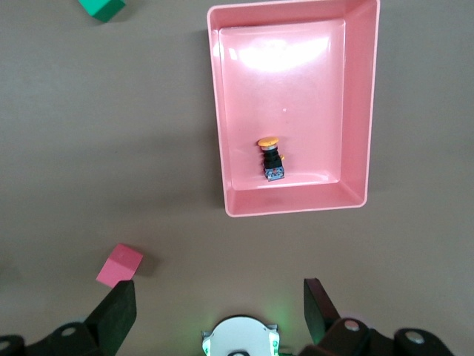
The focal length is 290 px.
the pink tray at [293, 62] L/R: right
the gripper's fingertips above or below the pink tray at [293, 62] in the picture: below
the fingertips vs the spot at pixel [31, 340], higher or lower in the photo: higher
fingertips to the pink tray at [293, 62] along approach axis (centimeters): 36.6
